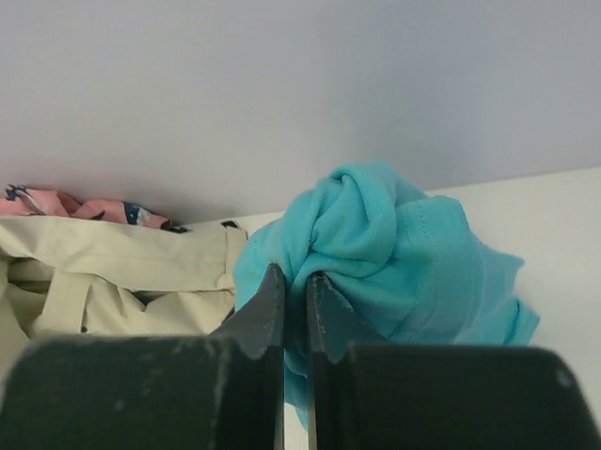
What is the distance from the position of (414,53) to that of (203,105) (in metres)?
0.191

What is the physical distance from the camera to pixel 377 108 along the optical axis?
329mm

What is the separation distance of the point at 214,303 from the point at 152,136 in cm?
22.8

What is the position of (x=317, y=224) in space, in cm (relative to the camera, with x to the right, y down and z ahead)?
(0.6, 0.0, 12.2)

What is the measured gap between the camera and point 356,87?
1.014 feet

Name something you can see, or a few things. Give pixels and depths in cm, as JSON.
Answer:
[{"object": "cloth", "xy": [395, 243], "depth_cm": 12.4}]

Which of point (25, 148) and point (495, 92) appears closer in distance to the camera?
point (495, 92)

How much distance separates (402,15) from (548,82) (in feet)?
0.441

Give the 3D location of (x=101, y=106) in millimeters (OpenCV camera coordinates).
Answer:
(-195, -116, 358)

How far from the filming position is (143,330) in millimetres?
469

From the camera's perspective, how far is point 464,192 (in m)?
0.434

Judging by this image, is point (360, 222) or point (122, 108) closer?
point (360, 222)

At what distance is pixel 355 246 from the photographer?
0.386ft

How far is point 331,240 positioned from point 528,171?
1.218ft

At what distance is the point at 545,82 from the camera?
285 mm

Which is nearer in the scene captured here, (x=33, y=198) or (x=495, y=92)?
(x=495, y=92)

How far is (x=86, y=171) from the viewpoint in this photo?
47.6 cm

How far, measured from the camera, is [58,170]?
479mm
